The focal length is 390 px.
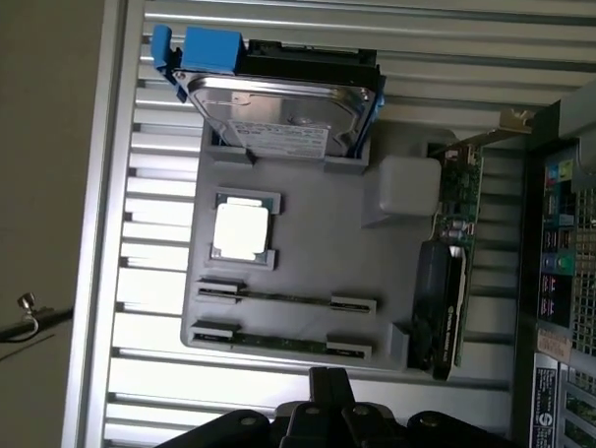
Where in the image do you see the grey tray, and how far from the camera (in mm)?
[308,248], 330 mm

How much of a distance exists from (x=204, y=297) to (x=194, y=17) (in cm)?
25.3

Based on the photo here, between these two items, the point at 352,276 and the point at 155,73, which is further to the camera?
the point at 155,73

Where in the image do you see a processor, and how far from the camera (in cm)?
(242,230), 31.9 cm

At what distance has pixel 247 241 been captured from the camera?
318 mm

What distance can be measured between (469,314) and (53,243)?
4.356 ft

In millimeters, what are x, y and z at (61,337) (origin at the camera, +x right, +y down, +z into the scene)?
(-763, 365, 1227)

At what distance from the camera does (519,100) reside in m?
0.339

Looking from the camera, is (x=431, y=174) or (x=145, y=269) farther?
(x=145, y=269)

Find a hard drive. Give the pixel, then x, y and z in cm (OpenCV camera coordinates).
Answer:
(279, 114), at (-1.0, -6.2, 22.1)

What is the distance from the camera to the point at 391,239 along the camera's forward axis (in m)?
0.328

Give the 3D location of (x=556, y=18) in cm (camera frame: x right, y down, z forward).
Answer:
(22.7, -18.1, 34.1)

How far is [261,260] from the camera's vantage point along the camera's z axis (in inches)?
12.61

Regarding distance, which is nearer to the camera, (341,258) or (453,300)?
(453,300)

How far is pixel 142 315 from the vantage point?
0.338m

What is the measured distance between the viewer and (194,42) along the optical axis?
18.4 cm

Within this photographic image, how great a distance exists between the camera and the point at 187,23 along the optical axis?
0.355 metres

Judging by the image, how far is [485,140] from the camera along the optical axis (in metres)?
0.238

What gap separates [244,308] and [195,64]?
0.678ft

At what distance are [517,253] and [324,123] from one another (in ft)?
0.714
